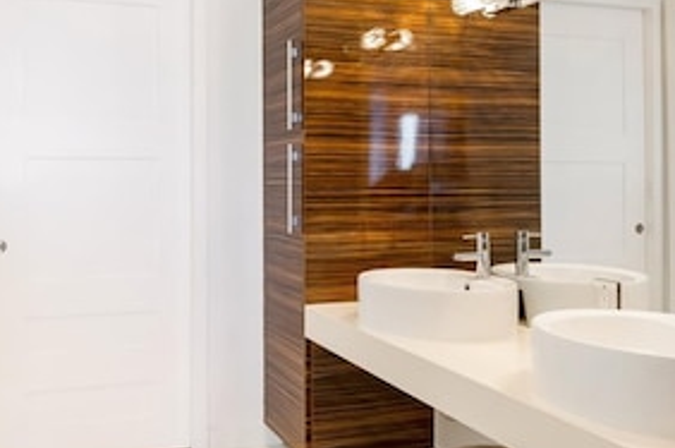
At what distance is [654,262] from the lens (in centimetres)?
191

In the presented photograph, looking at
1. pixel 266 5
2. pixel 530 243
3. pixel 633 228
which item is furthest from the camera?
pixel 266 5

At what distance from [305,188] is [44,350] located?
126cm

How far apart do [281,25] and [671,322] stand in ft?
5.55

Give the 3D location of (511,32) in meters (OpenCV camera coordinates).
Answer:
(0.57, -0.66, 2.38)

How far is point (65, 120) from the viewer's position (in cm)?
257

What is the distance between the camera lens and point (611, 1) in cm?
197

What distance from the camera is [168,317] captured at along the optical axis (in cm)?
284

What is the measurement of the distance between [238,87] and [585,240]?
1480 mm

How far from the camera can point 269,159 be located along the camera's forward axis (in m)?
2.81

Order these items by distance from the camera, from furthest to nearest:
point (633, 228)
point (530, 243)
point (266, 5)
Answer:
1. point (266, 5)
2. point (530, 243)
3. point (633, 228)

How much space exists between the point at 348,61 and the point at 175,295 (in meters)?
1.22

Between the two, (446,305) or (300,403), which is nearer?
(446,305)

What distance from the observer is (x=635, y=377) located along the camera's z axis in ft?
4.47

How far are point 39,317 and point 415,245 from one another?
1532 millimetres

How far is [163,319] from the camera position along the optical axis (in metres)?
2.83

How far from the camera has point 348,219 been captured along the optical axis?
8.49ft

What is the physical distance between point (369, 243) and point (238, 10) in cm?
114

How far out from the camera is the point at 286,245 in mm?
2683

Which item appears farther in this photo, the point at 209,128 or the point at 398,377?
the point at 209,128

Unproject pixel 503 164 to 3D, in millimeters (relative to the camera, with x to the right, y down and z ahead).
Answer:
(556, -218, 2470)

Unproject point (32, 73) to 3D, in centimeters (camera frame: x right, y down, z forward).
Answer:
(-123, -61, 249)

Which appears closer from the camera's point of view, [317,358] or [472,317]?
[472,317]
